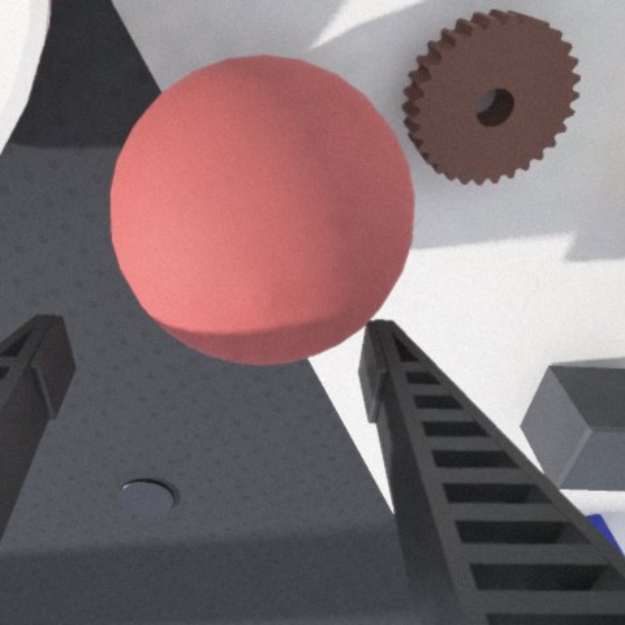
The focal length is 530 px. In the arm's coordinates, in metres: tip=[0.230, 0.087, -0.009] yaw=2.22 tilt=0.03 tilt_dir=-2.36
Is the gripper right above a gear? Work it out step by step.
Gear: pixel (513, 108)
Spot straight below the gripper: (217, 339)
Error right in the image ≈ 0.070 m
Error up in the image ≈ 0.051 m
Image right, in the arm's axes = (cos(yaw), sin(yaw)) = (cos(2.22), sin(2.22)) = (-0.605, 0.797)
Image up, in the arm's axes = (-sin(yaw), cos(yaw)) = (-0.797, -0.605)
Move = error right × image right + error up × image up = 0.070 × (-0.605, 0.797) + 0.051 × (-0.797, -0.605) = (-0.083, 0.025) m
New position = tip + move = (0.230, 0.087) + (-0.083, 0.025) = (0.147, 0.112) m
Distance to move = √((-0.083)² + 0.025²) = 0.087 m
Lined up (within 0.02 m)? 0.087 ≥ 0.02, so no
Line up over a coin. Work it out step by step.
Coin: pixel (146, 496)
Spot straight below the gripper: (217, 339)
Error right in the image ≈ -0.037 m
Error up in the image ≈ -0.118 m
Image right, in the arm's axes = (cos(yaw), sin(yaw)) = (cos(2.22), sin(2.22)) = (-0.605, 0.797)
Image up, in the arm's axes = (-sin(yaw), cos(yaw)) = (-0.797, -0.605)
Move = error right × image right + error up × image up = -0.037 × (-0.605, 0.797) + (-0.118) × (-0.797, -0.605) = (0.116, 0.042) m
New position = tip + move = (0.230, 0.087) + (0.116, 0.042) = (0.346, 0.129) m
Distance to move = √(0.116² + 0.042²) = 0.123 m
Lined up before the move (within 0.02 m)? 0.123 ≥ 0.02, so no
